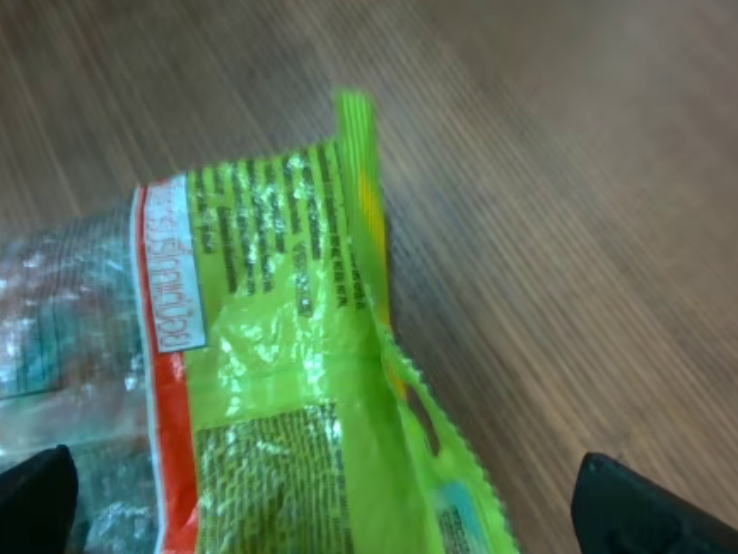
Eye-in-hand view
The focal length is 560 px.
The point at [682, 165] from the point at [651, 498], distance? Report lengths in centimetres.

They're about 13.0cm apart.

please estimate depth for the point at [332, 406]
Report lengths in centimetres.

I'd say 12.1cm.

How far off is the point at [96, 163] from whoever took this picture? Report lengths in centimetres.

Estimated at 18.2cm.

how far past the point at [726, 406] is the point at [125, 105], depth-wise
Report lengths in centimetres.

That's about 4.0cm.

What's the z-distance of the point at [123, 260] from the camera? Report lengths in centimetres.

13.3cm, roughly.

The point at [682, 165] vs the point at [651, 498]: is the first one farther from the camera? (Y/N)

Y

